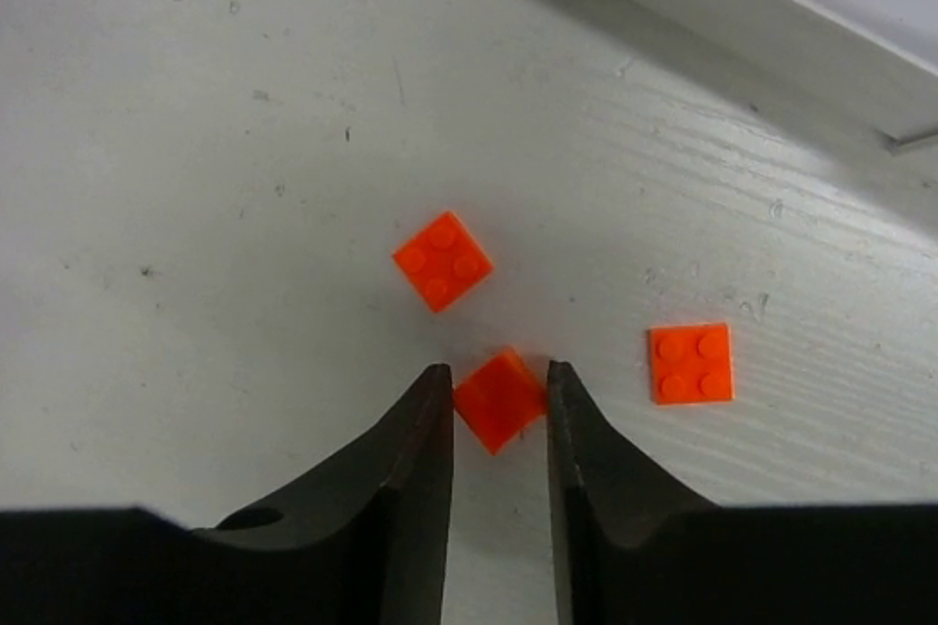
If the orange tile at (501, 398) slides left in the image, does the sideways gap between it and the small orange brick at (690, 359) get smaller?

no

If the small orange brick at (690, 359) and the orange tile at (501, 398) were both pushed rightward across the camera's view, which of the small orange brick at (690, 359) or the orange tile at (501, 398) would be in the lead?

the small orange brick

